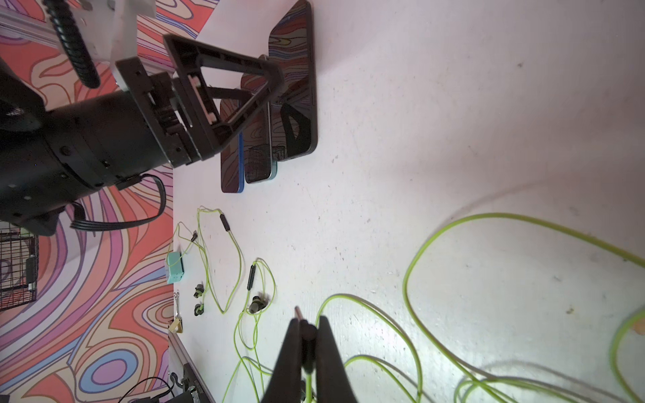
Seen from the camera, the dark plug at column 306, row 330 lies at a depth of 3.4in.
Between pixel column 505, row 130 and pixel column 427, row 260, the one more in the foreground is pixel column 505, row 130.
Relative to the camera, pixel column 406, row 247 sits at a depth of 6.5in.
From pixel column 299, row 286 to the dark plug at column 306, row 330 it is 6.8in.
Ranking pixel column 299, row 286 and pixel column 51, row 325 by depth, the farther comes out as pixel column 51, row 325.
